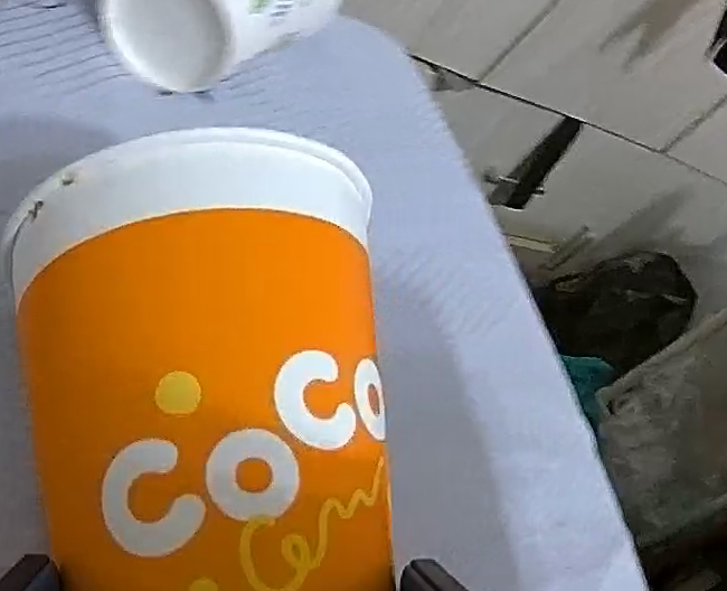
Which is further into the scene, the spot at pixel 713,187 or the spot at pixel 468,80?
spot at pixel 713,187
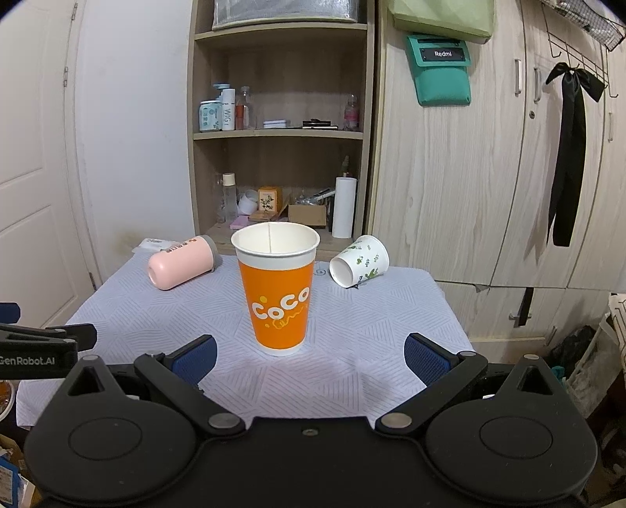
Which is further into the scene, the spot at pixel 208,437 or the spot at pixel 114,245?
spot at pixel 114,245
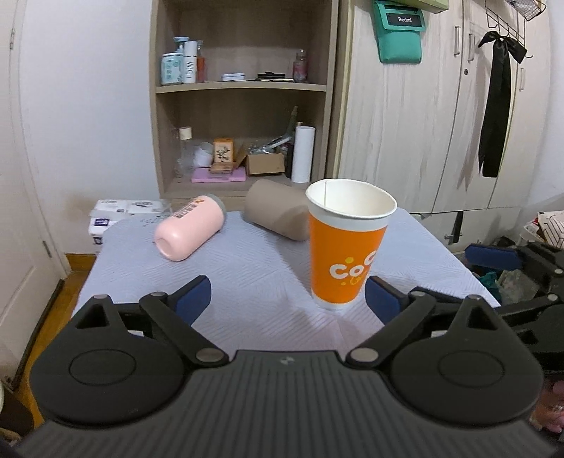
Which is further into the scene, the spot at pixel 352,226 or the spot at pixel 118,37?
spot at pixel 118,37
